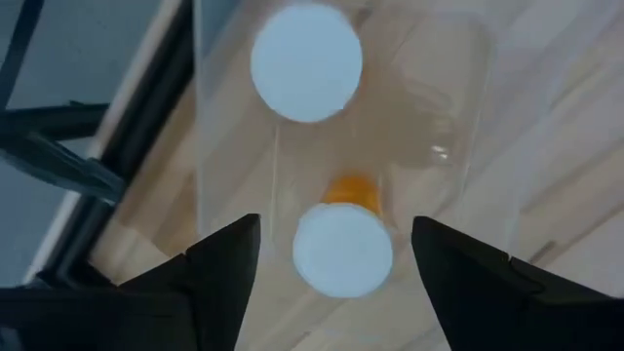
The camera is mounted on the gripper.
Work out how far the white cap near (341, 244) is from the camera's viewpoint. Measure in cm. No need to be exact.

14 centimeters

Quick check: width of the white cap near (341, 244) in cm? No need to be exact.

4 centimeters

